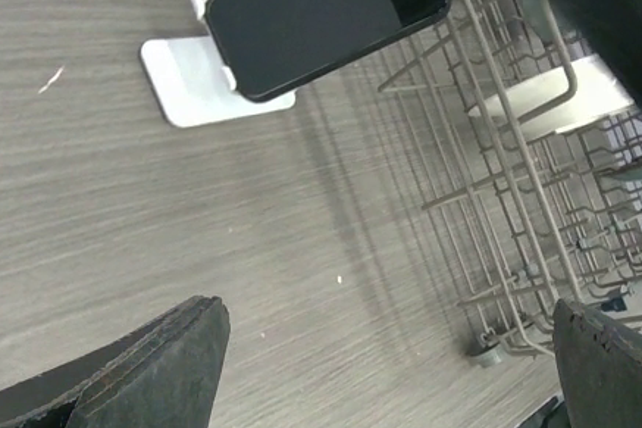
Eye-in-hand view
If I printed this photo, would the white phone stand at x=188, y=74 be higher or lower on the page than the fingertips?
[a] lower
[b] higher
[b]
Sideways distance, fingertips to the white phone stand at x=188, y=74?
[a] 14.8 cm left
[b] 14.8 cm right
[a]
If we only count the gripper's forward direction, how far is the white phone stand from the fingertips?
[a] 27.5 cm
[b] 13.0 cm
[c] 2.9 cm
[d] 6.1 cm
[a]
